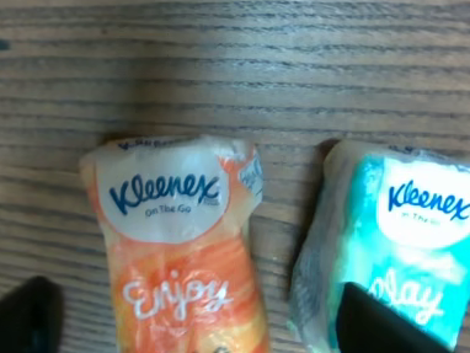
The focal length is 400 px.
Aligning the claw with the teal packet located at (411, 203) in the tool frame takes 0.063 m right and 0.010 m up.
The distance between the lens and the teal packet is 0.115 m.
